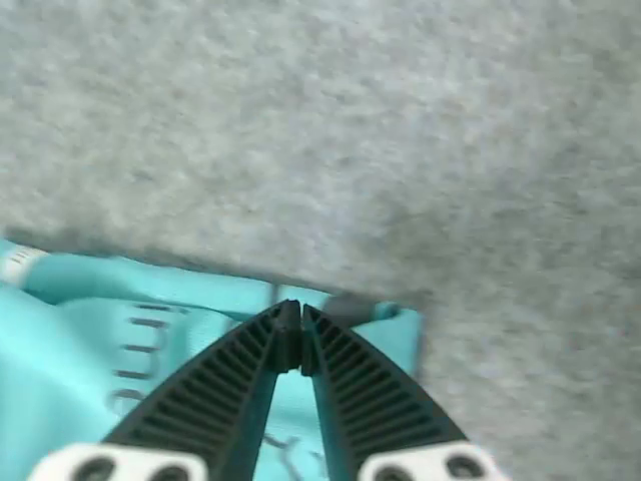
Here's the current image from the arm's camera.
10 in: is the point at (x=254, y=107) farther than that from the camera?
no
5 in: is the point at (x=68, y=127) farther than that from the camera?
yes
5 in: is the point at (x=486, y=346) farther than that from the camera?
yes
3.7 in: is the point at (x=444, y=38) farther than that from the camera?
yes
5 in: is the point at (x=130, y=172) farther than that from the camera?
yes
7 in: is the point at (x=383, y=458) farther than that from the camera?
no
